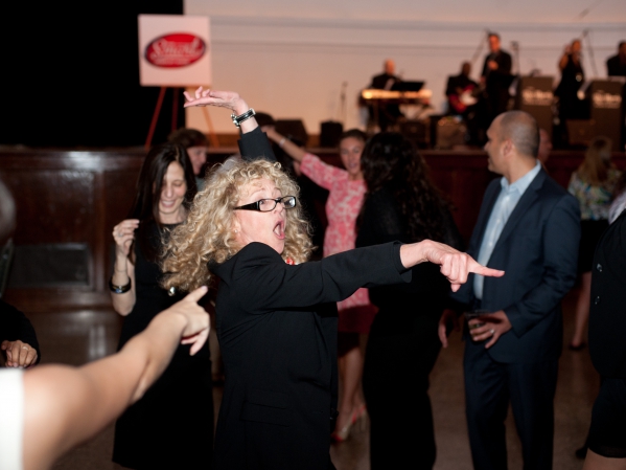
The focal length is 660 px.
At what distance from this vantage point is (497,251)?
287 centimetres

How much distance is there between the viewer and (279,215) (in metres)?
1.98

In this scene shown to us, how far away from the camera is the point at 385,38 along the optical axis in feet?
39.6

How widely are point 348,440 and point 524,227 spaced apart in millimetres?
1797

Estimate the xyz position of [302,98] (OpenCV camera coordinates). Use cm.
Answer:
(-19, -251, 1219)

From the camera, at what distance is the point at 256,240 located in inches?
77.4

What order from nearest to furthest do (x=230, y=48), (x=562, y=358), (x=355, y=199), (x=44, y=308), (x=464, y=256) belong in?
(x=464, y=256) < (x=355, y=199) < (x=562, y=358) < (x=44, y=308) < (x=230, y=48)

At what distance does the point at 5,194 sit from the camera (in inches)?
46.9

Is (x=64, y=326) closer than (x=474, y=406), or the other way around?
(x=474, y=406)

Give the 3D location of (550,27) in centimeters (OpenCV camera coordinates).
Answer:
(442, -385, 1222)

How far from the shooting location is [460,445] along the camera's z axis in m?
3.79

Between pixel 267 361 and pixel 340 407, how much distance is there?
7.97 feet

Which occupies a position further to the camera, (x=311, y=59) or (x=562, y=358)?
(x=311, y=59)

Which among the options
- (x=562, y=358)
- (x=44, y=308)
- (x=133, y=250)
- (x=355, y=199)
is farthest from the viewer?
(x=44, y=308)

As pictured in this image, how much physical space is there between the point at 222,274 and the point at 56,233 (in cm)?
558

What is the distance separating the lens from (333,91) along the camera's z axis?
12199 mm

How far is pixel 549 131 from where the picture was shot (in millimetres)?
9962

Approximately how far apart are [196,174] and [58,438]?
3.51 meters

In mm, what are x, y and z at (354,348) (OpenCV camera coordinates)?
(263, 709, 4141)

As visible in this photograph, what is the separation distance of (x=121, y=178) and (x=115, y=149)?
0.73m

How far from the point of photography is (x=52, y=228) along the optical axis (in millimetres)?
6909

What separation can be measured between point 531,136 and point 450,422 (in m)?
1.97
